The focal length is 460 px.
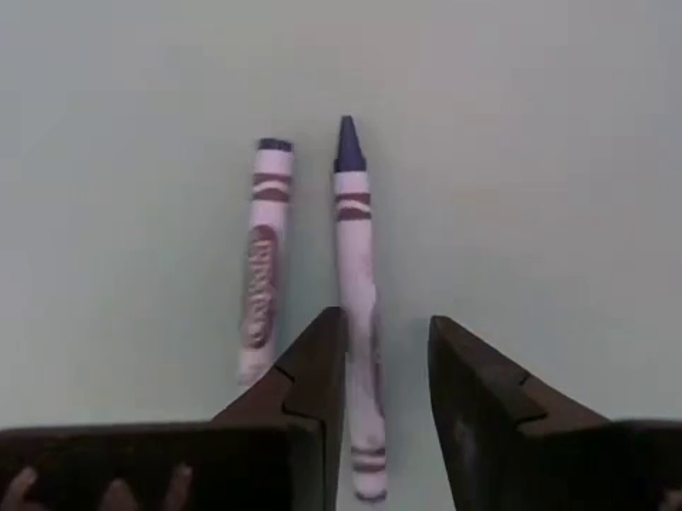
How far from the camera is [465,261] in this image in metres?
0.112

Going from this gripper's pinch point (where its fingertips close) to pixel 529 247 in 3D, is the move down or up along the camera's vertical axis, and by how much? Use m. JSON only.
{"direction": "up", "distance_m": 0.021}

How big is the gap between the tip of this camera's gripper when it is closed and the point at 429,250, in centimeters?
2.3

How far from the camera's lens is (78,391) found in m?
0.109

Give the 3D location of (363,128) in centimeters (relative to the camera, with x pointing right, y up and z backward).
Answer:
(0.5, 3.0, -11.1)

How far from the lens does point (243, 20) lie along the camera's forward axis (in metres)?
0.110

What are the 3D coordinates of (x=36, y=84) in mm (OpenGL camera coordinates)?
(-72, 40, -108)

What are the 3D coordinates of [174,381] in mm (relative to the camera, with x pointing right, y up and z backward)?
(-40, -30, -110)

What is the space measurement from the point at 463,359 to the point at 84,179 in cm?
9.4

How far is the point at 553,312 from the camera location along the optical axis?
0.113 m

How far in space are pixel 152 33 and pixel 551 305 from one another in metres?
0.116

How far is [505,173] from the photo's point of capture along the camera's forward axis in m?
0.112

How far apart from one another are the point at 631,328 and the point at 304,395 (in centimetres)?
9.1

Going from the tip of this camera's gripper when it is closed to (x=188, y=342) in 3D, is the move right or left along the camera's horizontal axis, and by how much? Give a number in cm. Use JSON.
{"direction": "left", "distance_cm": 4.7}

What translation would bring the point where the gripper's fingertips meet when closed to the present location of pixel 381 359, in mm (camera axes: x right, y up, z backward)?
(-1, -6, -1)

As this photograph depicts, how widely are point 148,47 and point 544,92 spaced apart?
96 mm

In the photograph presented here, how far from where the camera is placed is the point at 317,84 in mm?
110

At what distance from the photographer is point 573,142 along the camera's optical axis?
112mm

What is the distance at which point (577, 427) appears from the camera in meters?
0.058

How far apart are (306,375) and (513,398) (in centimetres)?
3.1

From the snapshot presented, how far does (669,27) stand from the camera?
113 millimetres
